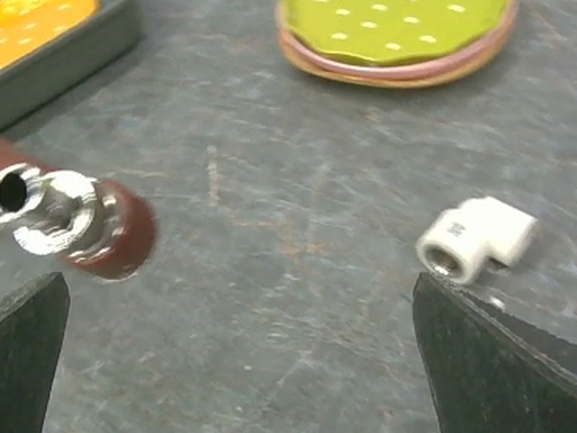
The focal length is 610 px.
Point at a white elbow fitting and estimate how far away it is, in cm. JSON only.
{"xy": [480, 230], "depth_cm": 36.2}
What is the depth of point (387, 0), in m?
0.536
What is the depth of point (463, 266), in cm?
36.1
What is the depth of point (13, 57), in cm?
61.3
